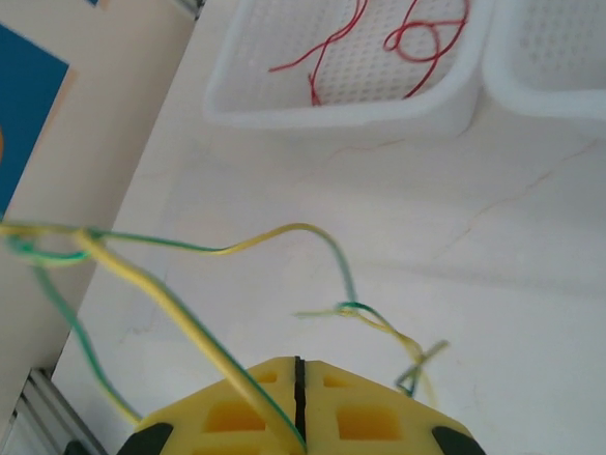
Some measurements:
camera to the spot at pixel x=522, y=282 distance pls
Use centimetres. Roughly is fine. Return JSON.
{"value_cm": 27}
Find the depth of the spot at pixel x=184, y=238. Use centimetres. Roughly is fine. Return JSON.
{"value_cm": 52}
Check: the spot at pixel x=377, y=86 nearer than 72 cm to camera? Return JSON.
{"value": true}
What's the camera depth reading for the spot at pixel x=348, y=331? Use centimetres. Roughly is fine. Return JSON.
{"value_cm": 34}
